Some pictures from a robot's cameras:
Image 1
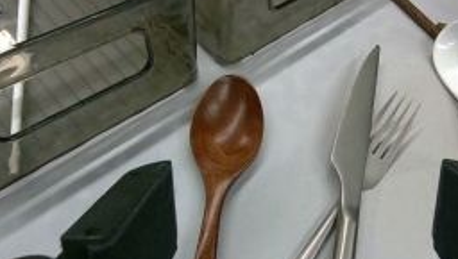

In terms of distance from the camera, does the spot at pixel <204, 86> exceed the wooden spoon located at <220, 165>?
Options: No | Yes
Yes
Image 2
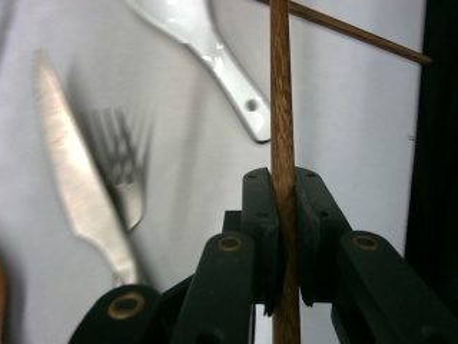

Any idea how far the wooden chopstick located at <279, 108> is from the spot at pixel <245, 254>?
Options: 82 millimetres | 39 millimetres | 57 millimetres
57 millimetres
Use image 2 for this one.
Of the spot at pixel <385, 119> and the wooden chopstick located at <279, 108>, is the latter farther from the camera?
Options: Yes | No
No
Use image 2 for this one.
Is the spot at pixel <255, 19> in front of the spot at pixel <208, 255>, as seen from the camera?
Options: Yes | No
No
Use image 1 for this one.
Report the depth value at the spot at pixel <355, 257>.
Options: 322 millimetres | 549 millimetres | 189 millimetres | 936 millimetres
189 millimetres
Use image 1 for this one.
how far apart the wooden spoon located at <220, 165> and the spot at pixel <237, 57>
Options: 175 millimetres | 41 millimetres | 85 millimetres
85 millimetres
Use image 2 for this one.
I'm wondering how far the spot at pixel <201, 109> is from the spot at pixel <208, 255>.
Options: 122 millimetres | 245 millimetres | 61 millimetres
122 millimetres
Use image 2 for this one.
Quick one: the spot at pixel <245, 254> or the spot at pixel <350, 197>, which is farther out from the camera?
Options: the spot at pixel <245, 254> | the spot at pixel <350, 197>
the spot at pixel <350, 197>
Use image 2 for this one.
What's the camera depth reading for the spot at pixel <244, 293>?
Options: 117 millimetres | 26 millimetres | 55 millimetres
55 millimetres
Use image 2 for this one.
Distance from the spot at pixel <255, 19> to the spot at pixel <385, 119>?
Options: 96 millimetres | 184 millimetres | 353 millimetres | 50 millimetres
96 millimetres
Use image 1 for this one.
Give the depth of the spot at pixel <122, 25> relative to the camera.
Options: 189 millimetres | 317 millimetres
189 millimetres
